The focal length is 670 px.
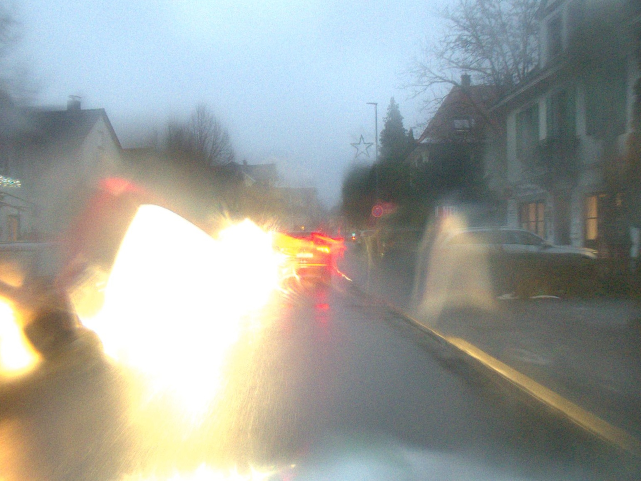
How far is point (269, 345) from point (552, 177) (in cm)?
1444

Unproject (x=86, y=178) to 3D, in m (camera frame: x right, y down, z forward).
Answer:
(-17.37, -4.41, 49.24)

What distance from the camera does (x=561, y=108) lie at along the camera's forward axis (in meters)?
22.0

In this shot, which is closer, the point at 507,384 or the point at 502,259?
the point at 507,384

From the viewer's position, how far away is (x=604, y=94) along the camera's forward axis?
19475 millimetres

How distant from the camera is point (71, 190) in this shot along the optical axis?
48216 mm

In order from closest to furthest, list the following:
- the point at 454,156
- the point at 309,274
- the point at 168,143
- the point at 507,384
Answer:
the point at 507,384
the point at 309,274
the point at 454,156
the point at 168,143

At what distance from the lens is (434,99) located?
3445cm

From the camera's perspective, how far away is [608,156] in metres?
16.0

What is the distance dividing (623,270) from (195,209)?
37433mm

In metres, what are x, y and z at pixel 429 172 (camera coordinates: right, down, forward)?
(5.93, -3.55, 36.42)

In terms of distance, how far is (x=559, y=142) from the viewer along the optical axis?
73.9 ft

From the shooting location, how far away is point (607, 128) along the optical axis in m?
16.2

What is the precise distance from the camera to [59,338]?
7.45 meters

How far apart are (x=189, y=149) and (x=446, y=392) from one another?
42503 mm

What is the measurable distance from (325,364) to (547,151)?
15.6 m

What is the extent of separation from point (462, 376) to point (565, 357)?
4.23ft

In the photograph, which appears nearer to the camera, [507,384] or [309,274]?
[507,384]

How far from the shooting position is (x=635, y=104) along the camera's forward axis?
13971 millimetres

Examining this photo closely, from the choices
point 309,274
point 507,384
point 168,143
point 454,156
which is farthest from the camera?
point 168,143

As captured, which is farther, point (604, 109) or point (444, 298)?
point (604, 109)

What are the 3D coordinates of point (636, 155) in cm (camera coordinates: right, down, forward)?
(653, -168, 1386)

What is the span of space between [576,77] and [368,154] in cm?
1673
